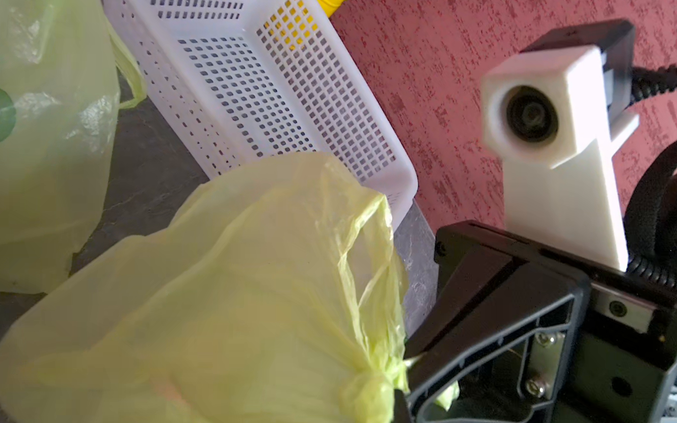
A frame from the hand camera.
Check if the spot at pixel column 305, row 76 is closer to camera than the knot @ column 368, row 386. No.
